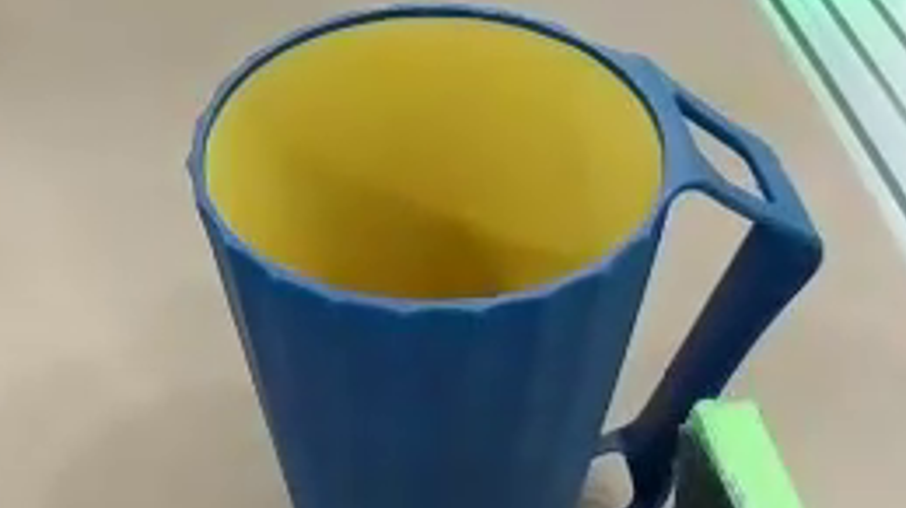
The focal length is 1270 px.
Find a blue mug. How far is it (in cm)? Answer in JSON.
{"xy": [442, 187], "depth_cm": 24.1}
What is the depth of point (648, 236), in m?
0.183
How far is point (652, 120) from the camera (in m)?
0.199
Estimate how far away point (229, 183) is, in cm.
20.6
